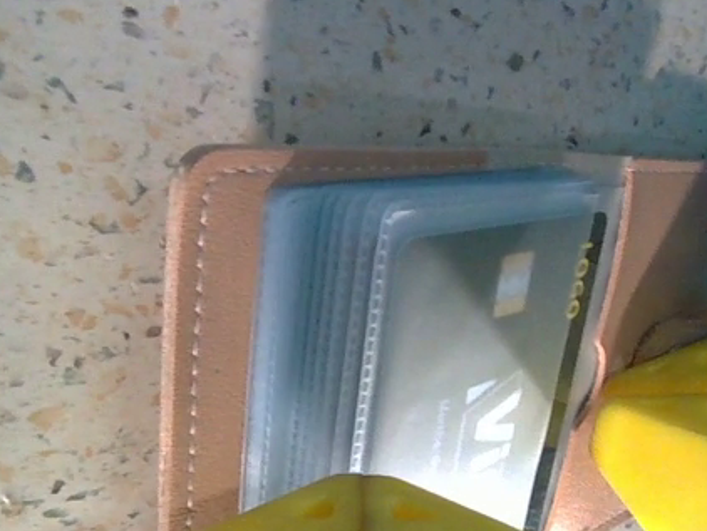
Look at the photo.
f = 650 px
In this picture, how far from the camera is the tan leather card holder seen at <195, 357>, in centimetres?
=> Its depth is about 9.7 centimetres.
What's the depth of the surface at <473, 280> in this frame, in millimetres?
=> Approximately 104 millimetres.
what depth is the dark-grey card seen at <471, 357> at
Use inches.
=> 4.3 inches.
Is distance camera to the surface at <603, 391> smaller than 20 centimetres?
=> yes
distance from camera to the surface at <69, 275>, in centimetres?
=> 8.6 centimetres.
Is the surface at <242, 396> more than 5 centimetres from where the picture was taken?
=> yes
